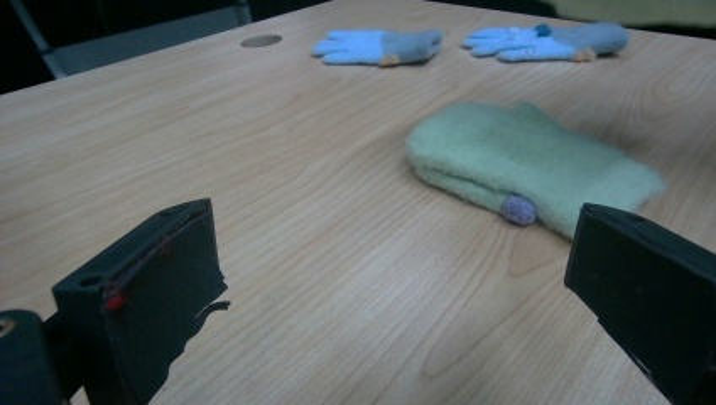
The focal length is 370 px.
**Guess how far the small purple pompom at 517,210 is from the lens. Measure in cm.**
17.1cm

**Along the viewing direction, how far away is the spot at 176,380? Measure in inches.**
5.1in

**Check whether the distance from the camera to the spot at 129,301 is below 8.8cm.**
yes

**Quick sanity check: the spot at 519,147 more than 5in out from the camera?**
yes

